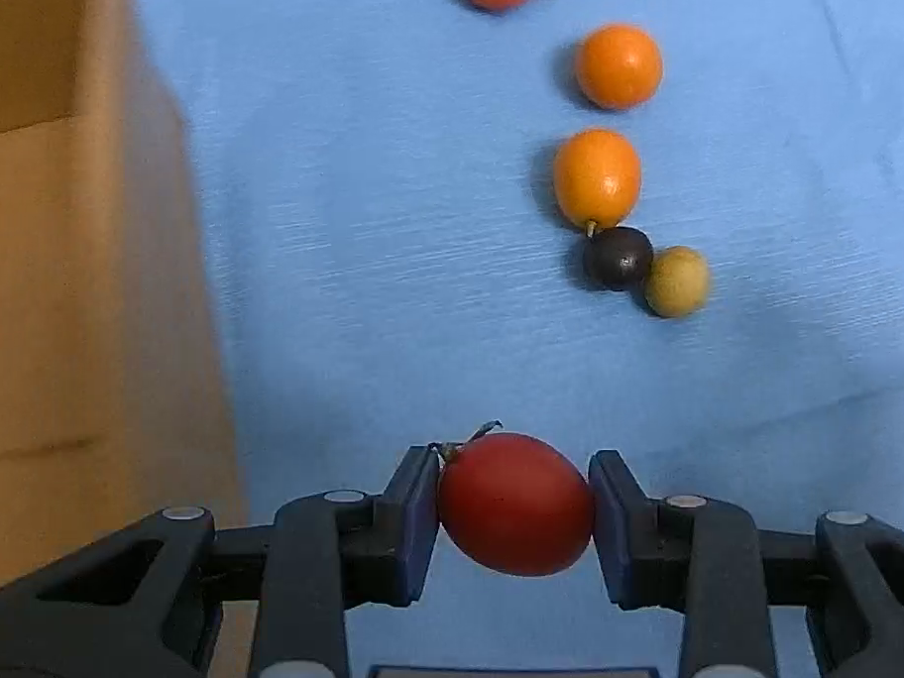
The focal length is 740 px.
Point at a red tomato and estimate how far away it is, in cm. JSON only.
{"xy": [515, 504], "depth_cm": 12.6}
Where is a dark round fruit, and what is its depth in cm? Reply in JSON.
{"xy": [618, 258], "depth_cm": 27.4}
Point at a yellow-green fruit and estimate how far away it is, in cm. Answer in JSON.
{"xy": [677, 281], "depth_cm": 27.4}
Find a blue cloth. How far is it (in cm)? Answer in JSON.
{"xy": [360, 181], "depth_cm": 28.8}
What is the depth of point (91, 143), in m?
0.149
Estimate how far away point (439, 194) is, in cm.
29.0
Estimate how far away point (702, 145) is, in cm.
31.4
